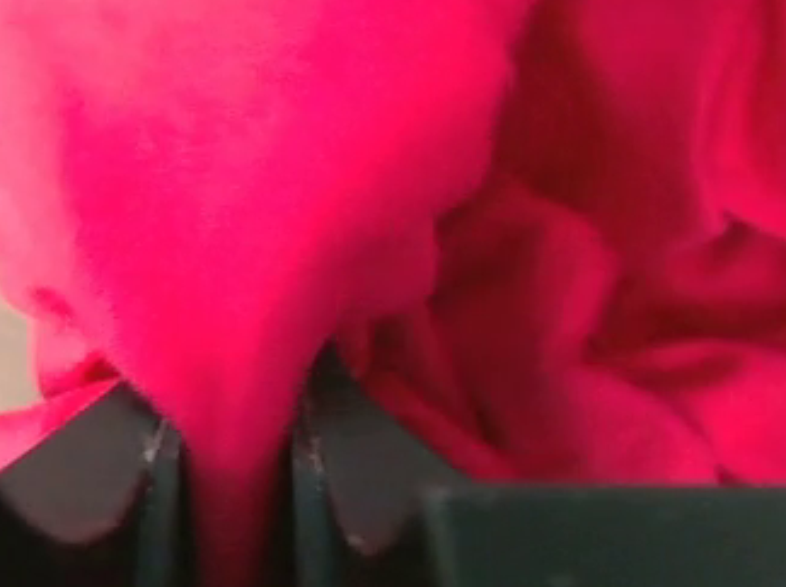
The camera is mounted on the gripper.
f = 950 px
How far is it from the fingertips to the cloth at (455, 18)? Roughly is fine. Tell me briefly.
My estimate: 0.06 m.
